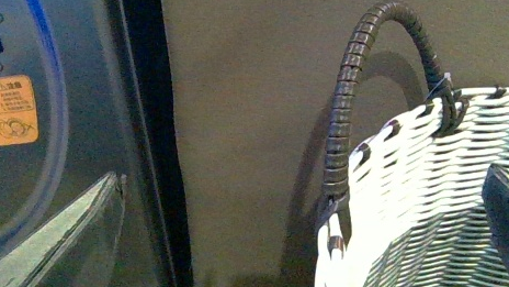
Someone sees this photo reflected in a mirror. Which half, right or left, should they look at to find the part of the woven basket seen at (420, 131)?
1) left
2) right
1)
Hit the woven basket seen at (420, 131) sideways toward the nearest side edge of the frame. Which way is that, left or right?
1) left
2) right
2)
